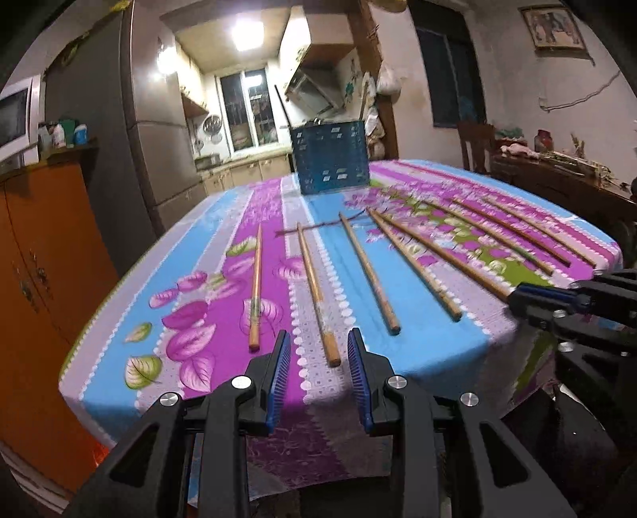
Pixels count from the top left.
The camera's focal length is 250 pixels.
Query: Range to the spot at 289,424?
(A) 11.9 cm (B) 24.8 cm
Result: A
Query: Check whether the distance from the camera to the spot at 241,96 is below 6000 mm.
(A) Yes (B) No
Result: A
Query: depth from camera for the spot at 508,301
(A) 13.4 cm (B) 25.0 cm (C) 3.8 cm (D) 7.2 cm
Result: A
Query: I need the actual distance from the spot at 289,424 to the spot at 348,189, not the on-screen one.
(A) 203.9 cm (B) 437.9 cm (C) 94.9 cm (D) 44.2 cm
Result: D
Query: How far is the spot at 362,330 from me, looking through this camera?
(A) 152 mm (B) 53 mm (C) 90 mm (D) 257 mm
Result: A
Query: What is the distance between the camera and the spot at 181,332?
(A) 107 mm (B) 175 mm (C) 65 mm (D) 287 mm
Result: B
